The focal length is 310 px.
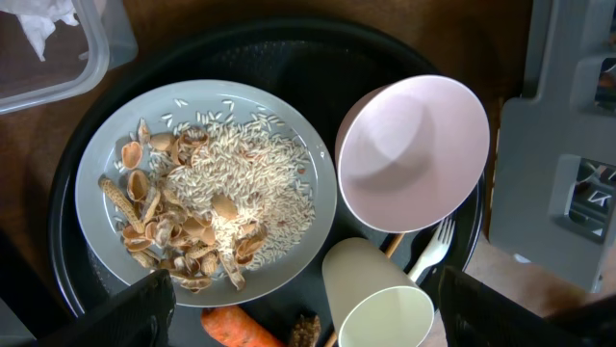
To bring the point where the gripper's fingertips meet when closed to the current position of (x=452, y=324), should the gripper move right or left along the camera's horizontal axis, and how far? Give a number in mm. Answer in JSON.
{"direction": "right", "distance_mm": 41}

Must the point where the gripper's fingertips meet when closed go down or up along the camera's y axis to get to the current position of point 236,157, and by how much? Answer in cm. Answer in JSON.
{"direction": "up", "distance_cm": 4.6}

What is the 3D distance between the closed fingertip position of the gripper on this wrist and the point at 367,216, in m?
0.152

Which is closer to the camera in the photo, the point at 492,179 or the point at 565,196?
the point at 565,196

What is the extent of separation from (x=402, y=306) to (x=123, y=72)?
0.271 meters

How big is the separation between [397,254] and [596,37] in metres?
0.226

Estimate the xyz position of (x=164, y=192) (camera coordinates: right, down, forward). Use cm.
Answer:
(-10.3, 1.3, 22.2)

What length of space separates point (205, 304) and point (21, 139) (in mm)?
179

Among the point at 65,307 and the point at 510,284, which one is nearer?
the point at 65,307

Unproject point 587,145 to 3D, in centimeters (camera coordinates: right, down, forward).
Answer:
(20.0, -2.1, 22.2)

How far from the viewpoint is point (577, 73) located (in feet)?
0.715

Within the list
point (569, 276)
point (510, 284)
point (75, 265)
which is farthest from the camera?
point (510, 284)

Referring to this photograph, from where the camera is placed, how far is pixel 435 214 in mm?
250

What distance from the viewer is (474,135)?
0.777 feet

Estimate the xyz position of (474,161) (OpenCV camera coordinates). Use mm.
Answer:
(129, -10, 242)

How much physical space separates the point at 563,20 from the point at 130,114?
30.6cm

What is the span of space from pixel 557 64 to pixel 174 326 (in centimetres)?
38.4

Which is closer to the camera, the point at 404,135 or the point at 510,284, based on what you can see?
the point at 404,135

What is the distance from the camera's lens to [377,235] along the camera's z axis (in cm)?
29.9

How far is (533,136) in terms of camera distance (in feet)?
0.853

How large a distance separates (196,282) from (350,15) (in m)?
0.244

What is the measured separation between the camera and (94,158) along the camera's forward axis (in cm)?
20.7

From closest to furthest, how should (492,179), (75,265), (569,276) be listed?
1. (75,265)
2. (569,276)
3. (492,179)

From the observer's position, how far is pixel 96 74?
12.6cm

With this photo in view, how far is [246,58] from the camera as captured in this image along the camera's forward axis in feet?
0.721

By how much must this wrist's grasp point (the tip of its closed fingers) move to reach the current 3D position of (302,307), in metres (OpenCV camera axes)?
(-0.005, 0.100, 0.216)

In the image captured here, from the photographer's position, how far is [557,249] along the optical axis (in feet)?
0.864
